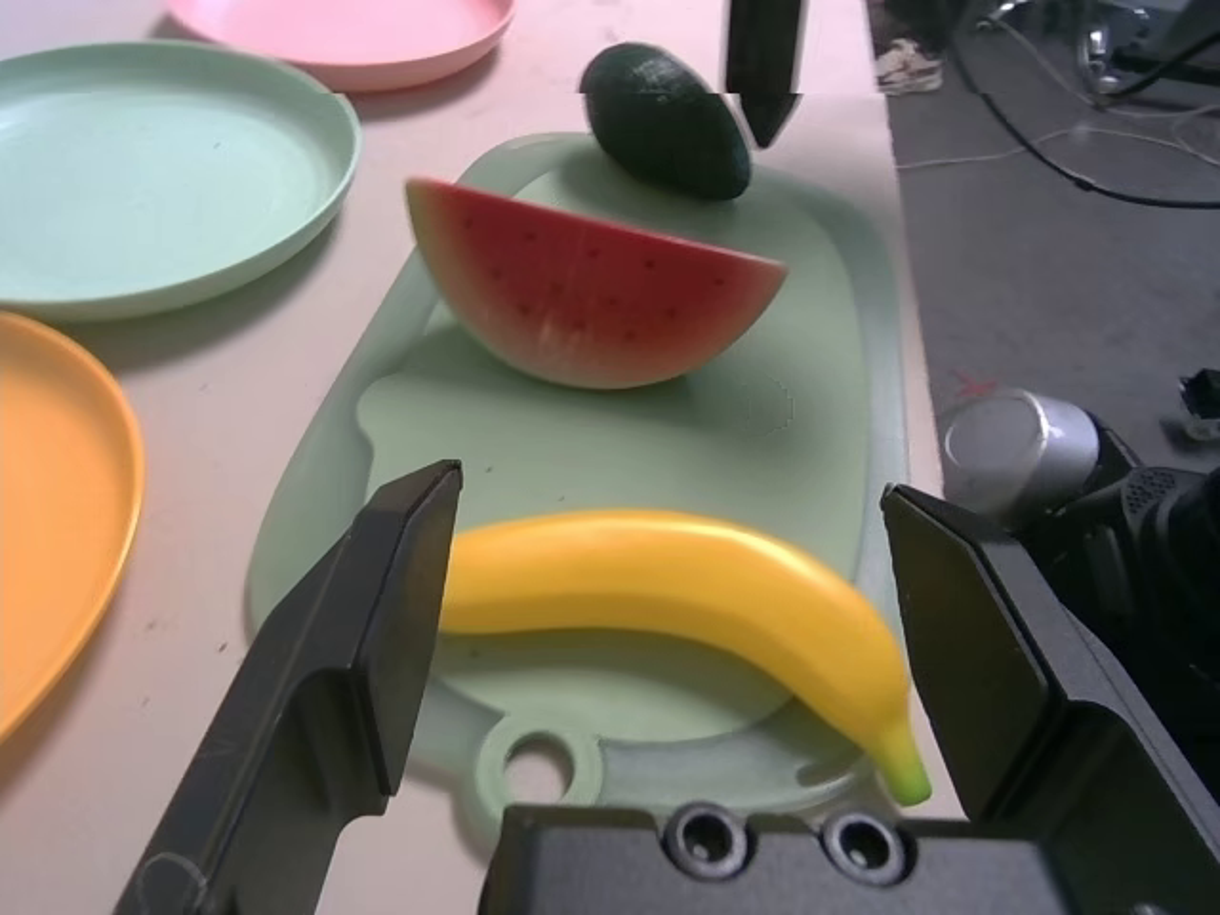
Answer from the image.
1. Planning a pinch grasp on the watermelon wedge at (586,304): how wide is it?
59 millimetres
